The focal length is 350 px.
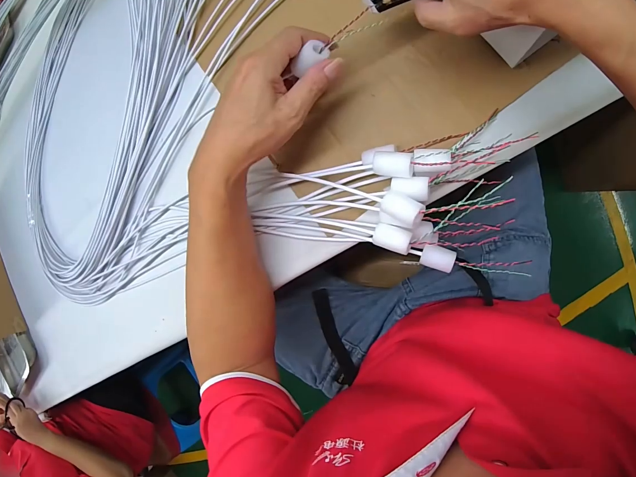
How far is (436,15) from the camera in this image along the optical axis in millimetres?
193

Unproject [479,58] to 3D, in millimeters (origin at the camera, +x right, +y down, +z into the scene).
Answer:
(160, -184, 285)

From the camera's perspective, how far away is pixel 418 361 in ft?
1.135

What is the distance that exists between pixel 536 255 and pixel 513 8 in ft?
1.205

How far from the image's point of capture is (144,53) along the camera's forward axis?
1.140ft

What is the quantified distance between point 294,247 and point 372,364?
7.40 inches

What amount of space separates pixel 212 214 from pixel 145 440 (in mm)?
881

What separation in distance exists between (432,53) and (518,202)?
0.254 metres

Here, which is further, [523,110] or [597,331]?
[597,331]

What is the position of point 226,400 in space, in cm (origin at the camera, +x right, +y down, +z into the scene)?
(-8.8, 15.2, 29.1)

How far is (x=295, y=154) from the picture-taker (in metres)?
0.349

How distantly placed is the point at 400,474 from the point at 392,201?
0.208 metres

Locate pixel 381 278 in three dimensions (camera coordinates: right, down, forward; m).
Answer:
(0.116, 0.073, 0.618)

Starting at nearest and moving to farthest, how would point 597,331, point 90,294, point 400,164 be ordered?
point 400,164
point 90,294
point 597,331

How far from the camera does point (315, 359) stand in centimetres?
51.2

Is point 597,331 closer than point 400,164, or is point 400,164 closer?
point 400,164

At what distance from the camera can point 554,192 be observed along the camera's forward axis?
35.40 inches

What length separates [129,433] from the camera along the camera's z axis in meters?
0.727

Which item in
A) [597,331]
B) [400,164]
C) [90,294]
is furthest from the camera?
[597,331]

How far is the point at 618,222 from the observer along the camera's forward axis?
857 mm

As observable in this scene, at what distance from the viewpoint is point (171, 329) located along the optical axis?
0.416 metres

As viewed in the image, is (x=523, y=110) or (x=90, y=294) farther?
(x=90, y=294)

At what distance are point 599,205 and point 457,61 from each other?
3.210ft
